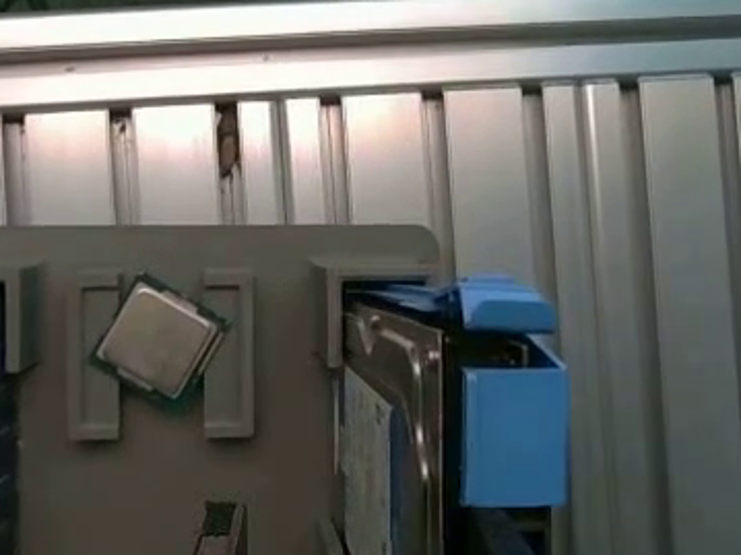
Q: To pick up the small chip at pixel column 157, row 343, how wide is it across?
1. 16 mm
2. 35 mm
3. 77 mm
A: 2.
